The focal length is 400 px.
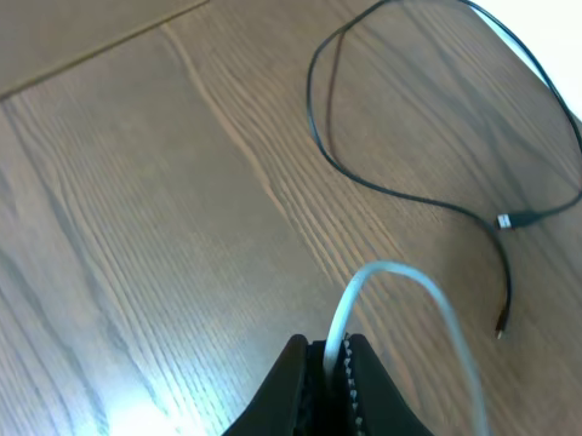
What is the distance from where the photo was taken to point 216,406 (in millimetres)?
361

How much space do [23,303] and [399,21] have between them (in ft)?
1.701

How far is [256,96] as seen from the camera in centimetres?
45.7

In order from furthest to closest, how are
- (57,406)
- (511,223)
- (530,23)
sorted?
(530,23)
(511,223)
(57,406)

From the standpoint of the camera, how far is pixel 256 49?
477 mm

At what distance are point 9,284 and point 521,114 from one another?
0.574m

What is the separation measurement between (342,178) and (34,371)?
1.127 feet

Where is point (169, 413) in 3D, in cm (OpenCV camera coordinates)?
(-10.8, 17.5, 36.1)

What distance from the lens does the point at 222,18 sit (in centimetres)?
49.3

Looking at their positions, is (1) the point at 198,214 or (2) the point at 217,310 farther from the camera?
(1) the point at 198,214

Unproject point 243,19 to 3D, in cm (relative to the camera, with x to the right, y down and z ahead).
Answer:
(-5.8, -24.4, 49.1)

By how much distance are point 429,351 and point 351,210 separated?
0.524 ft

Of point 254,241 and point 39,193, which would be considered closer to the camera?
point 254,241

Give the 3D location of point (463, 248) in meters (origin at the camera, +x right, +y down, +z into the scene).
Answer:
(0.179, 0.032, 0.392)

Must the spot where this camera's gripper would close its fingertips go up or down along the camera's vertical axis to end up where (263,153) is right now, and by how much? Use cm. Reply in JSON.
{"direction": "up", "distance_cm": 10.4}

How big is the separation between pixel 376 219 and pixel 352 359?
0.337 metres

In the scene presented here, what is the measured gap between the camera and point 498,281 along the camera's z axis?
14.97 inches

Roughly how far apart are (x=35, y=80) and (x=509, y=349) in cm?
58.4

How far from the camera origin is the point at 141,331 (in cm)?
38.5

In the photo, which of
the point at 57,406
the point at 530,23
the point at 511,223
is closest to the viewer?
the point at 57,406

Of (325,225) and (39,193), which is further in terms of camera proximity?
(39,193)

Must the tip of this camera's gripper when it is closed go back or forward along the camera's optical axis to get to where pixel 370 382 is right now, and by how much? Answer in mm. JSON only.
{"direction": "back", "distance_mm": 26}

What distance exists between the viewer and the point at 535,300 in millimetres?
372

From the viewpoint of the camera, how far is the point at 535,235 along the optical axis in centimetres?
39.2

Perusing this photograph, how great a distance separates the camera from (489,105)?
0.442 m

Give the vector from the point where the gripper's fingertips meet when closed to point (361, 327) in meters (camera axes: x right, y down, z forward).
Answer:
(0.060, 0.072, 0.279)

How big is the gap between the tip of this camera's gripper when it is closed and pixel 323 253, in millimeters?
304
